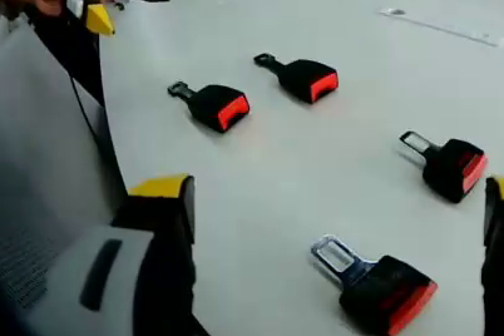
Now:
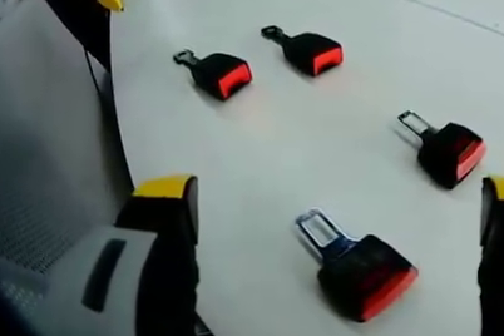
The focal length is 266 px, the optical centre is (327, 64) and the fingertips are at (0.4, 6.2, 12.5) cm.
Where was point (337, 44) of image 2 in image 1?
[332, 69]
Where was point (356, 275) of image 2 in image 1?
[378, 295]
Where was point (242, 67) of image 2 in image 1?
[239, 98]
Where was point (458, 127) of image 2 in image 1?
[459, 142]
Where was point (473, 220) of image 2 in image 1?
[477, 226]
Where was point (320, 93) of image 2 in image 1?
[319, 119]
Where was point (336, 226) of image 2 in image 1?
[351, 250]
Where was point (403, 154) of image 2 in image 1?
[407, 174]
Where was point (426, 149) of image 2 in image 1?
[431, 167]
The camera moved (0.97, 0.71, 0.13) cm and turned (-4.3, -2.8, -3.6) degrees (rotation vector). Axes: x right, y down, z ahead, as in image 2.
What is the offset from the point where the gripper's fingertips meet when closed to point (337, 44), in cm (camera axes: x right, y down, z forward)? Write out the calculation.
Same point in image 1: (332, 69)
Lens distortion: small
Without the rotation = (332, 69) rotated by (4.3, 2.8, 3.6) degrees = (345, 50)
Disparity in x = 345 - 337 = 8 px, too small to triangulate
Estimated depth ~ 32.3 cm
Right of the camera = (x - centre x) * depth / focal length = (337 - 327) * 32.3 / 266 = 1.2 cm
Down from the camera = (y - centre y) * depth / focal length = (44 - 64) * 32.3 / 266 = -2.4 cm
From the fingertips = (right, down, depth) - fingertips = (1.2, -2.4, 32.3) - (0.4, 6.2, 12.5) = (0.8, -8.6, 19.8) cm
If I closed now, would that point be between the fingertips? no
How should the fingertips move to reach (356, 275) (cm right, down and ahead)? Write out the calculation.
Same point in image 1: (378, 295)
Lens distortion: too large to triangulate
Estimated depth ~ 11.5 cm
Right of the camera ~ 1.7 cm
Down from the camera ~ 12.0 cm
From the fingertips = (right, down, depth) - fingertips = (1.7, 12.0, 11.5) - (0.4, 6.2, 12.5) = (1.3, 5.8, -1.0) cm
If I closed now, would that point be between the fingertips? no
